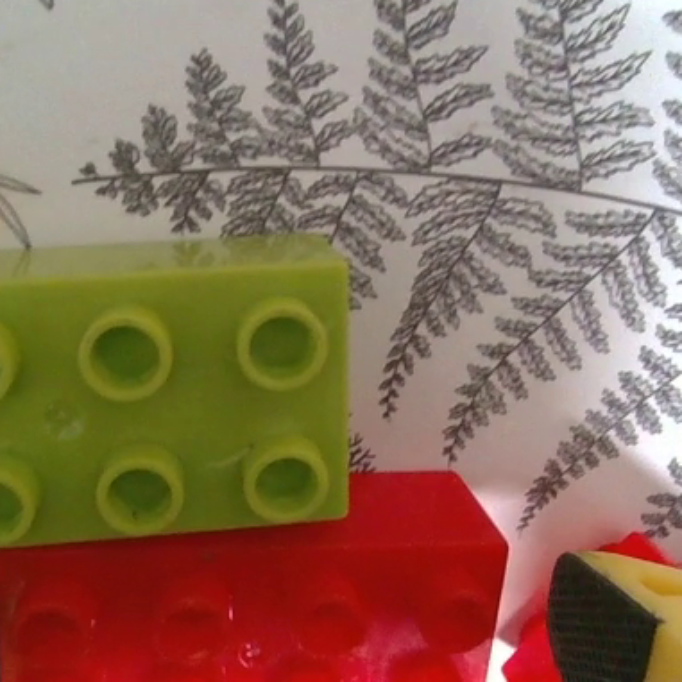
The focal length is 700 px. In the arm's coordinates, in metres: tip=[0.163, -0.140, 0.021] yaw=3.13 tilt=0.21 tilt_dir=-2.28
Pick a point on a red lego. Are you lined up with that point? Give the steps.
Red lego: at (247, 636)
Going straight down, the gripper lands at: (282, 587)
Error right in the image ~ -0.005 m
Error up in the image ~ -0.002 m
Image right, in the arm's axes = (cos(yaw), sin(yaw)) = (cos(3.13), sin(3.13)) = (-1.000, 0.012)
Image up, in the arm's axes = (-sin(yaw), cos(yaw)) = (-0.012, -1.000)
Move = error right * image right + error up * image up = -0.005 * (-1.000, 0.012) + (-0.002) * (-0.012, -1.000) = (0.005, 0.002) m
Goal = tip + move = (0.163, -0.140) + (0.005, 0.002) = (0.168, -0.138) m
Distance to move = sqrt(0.005**2 + 0.002**2) = 0.005 m
Lined up (within 0.02 m)? 0.005 < 0.02, so yes
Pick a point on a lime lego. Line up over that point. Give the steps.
Lime lego: at (51, 394)
Going straight down, the gripper lands at: (282, 587)
Error right in the image ~ -0.026 m
Error up in the image ~ 0.032 m
Image right, in the arm's axes = (cos(yaw), sin(yaw)) = (cos(3.13), sin(3.13)) = (-1.000, 0.012)
Image up, in the arm's axes = (-sin(yaw), cos(yaw)) = (-0.012, -1.000)
Move = error right * image right + error up * image up = -0.026 * (-1.000, 0.012) + 0.032 * (-0.012, -1.000) = (0.026, -0.032) m
Goal = tip + move = (0.163, -0.140) + (0.026, -0.032) = (0.189, -0.172) m
Distance to move = sqrt(0.026**2 + (-0.032)**2) = 0.041 m
Lined up already (within 0.02 m)? 0.041 >= 0.02, so no
